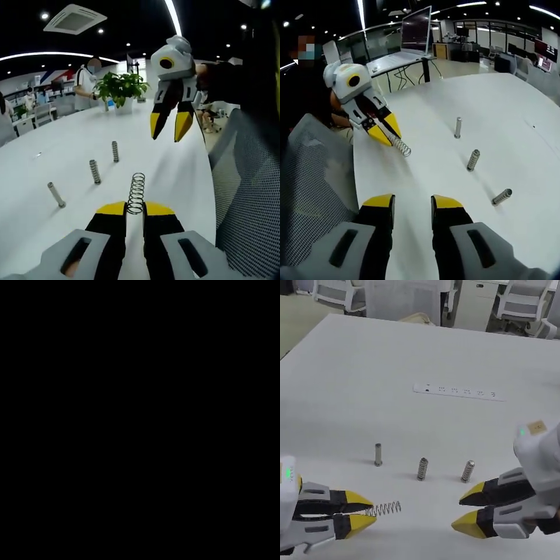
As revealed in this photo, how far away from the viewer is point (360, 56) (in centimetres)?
413.8

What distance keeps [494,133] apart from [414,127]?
0.233 meters

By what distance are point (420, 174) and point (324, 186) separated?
0.208 m

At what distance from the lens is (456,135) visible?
304mm

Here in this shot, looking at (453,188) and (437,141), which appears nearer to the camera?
(453,188)

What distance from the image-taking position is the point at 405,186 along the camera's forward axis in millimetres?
233

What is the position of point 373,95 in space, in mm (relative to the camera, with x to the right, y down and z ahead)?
(-92, -91, 227)

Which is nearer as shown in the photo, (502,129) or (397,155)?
(397,155)

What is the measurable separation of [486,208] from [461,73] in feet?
11.513

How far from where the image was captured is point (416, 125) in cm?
35.5

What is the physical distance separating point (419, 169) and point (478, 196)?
0.135 metres

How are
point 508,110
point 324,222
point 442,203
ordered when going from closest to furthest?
point 442,203 < point 324,222 < point 508,110

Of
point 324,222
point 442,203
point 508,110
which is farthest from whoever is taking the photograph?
point 508,110

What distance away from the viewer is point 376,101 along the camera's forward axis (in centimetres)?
22.3

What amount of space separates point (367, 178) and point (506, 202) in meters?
0.304

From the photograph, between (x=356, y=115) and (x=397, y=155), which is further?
(x=397, y=155)

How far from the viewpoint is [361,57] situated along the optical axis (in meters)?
4.169

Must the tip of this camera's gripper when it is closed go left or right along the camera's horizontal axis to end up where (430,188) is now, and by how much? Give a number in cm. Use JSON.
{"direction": "right", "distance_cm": 2.8}

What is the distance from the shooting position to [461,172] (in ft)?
0.790

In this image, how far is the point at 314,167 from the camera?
18.4cm

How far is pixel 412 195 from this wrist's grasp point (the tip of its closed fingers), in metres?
0.103

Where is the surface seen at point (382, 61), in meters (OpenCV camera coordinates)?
(-0.183, -0.403, 0.519)

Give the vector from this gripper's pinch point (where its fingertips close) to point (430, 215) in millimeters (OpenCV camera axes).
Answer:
(26, 68, 65)

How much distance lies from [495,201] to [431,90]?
1.569 feet

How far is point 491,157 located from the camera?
0.837 ft

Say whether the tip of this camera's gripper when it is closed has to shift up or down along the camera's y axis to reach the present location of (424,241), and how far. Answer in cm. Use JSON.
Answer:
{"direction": "down", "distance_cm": 10.4}

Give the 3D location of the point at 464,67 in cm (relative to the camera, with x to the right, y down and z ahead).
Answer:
(149.9, -239.3, 340.8)
